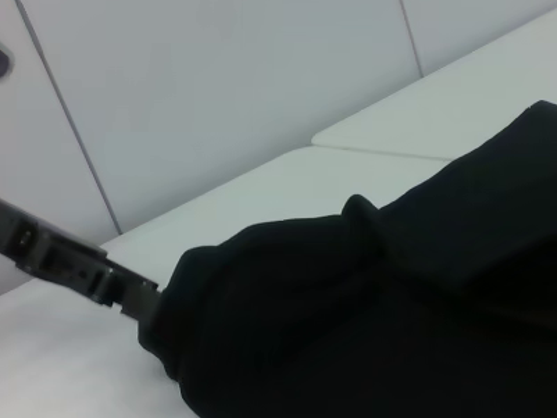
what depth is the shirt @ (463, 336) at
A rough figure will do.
Depth: 17 inches.

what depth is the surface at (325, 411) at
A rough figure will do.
Depth: 16 inches.

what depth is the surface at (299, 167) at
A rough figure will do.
Depth: 32 inches.

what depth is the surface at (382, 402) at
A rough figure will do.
Depth: 16 inches.

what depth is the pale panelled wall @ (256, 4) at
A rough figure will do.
Depth: 34 inches.

